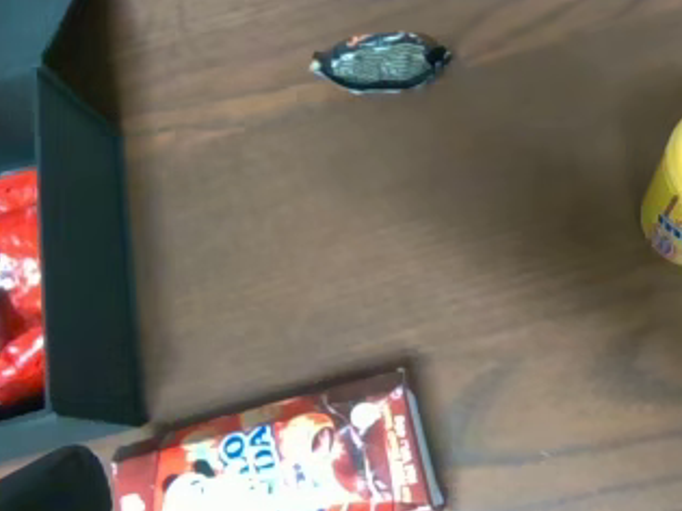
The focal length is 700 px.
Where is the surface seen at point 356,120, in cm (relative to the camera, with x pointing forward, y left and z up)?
(42.3, -1.0, 8.1)

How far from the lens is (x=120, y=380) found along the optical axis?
14.93 inches

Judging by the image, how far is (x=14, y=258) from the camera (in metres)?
0.392

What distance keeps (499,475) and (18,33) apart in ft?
1.128

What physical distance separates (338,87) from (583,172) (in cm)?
15.7

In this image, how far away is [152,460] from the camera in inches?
13.42

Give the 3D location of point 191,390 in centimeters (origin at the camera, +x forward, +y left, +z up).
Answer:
(39.4, 7.8, -7.3)

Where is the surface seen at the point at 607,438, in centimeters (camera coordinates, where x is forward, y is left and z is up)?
(33.5, -13.2, -9.1)

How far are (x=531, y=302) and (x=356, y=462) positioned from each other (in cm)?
12.5

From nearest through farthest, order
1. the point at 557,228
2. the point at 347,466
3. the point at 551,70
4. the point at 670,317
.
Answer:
the point at 347,466 < the point at 670,317 < the point at 557,228 < the point at 551,70

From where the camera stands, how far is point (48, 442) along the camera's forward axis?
1.221 ft

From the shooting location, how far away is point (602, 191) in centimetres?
37.4

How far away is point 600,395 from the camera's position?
1.122 feet

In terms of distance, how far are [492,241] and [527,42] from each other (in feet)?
0.426

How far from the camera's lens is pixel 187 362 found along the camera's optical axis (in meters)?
0.400

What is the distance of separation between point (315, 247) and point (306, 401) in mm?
98

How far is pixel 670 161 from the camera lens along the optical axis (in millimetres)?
290

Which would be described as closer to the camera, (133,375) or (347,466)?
(347,466)

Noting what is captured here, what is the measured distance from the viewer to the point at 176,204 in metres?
0.433

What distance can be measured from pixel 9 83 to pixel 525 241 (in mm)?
279

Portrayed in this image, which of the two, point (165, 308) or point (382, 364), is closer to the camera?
point (382, 364)

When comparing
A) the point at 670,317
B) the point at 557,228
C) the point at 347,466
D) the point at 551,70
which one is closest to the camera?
the point at 347,466

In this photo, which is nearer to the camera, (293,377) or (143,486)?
(143,486)
